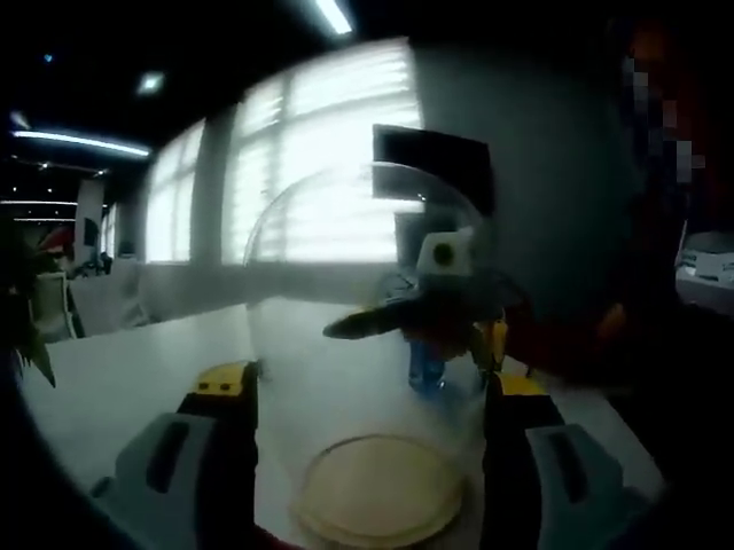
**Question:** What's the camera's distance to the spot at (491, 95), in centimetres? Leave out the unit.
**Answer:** 117.4

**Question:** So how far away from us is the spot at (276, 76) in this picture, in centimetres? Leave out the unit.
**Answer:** 173.7

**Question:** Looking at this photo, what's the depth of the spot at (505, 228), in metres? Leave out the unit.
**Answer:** 1.204

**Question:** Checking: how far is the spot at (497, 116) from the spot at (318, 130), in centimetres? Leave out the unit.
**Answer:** 128.6

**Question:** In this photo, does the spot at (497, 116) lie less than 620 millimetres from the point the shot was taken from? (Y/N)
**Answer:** N.

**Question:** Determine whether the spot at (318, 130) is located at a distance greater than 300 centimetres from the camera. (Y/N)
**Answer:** N.

